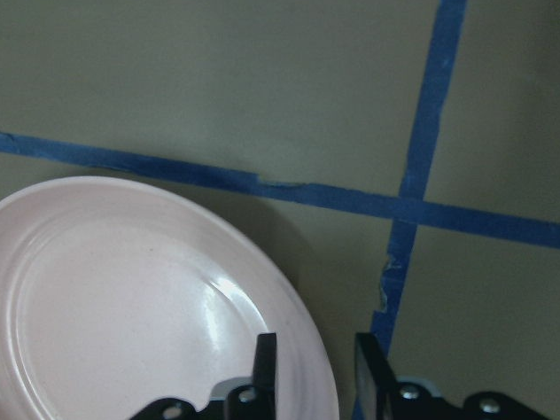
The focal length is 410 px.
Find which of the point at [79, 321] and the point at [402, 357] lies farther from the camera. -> the point at [79, 321]
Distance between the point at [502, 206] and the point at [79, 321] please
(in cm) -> 20.4 cm
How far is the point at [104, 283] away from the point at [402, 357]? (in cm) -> 14.5 cm
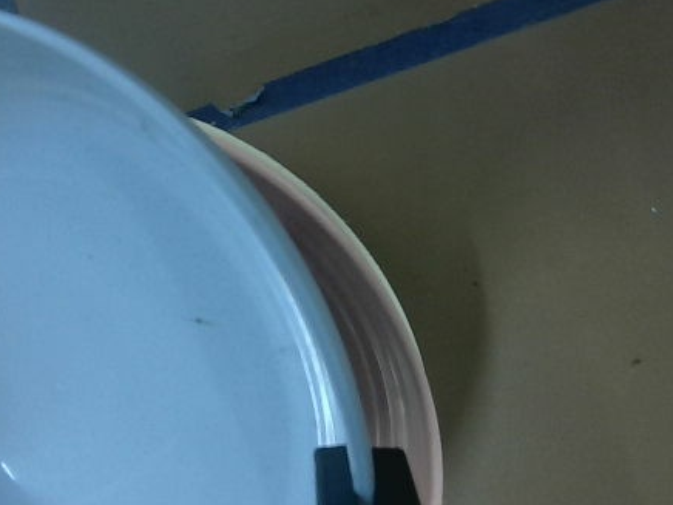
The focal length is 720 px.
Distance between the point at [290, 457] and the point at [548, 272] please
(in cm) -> 9.3 cm
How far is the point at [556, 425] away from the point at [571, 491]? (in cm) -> 2.4 cm
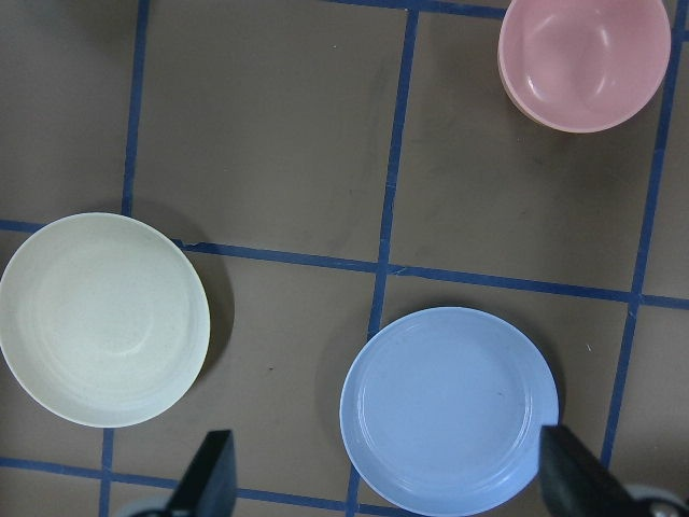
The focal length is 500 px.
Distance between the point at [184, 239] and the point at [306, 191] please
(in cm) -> 12.5 cm
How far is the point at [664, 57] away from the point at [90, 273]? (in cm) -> 53.7 cm
